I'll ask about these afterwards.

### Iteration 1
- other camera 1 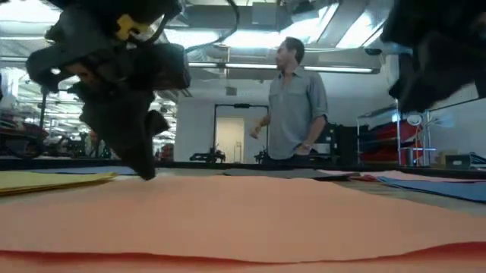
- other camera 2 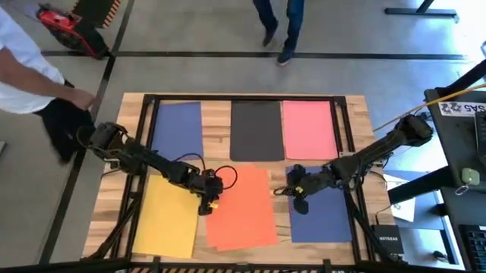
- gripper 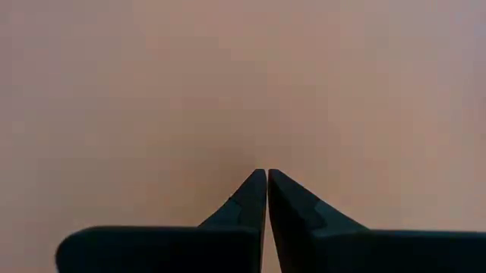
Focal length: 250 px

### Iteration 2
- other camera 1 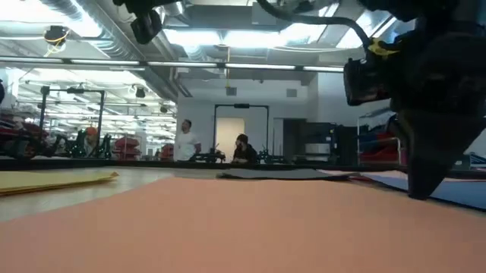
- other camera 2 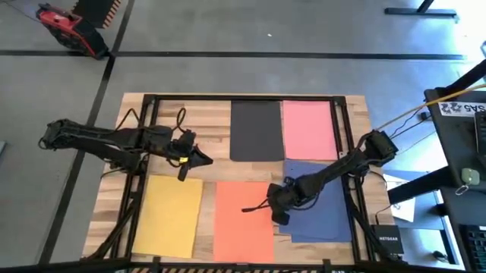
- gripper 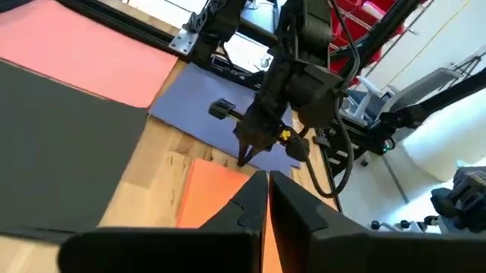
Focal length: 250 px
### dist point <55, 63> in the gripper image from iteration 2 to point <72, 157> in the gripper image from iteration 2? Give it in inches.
Around 8.4 inches.

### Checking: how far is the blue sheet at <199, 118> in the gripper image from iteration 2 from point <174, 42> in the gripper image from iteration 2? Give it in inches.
Around 10.2 inches.

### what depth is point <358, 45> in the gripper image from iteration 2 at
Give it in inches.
Around 23.9 inches.

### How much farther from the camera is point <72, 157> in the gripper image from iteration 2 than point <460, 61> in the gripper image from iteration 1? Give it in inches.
6.9 inches.

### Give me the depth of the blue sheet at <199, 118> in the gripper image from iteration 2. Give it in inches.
Around 20.0 inches.

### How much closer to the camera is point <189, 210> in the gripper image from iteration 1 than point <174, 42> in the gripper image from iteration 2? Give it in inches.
20.6 inches.

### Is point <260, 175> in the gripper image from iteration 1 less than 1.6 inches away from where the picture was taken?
No.

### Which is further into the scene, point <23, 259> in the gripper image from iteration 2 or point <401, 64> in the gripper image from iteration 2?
Point <401, 64> in the gripper image from iteration 2.

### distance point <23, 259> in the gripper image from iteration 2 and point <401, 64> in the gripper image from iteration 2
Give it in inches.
Around 135.7 inches.

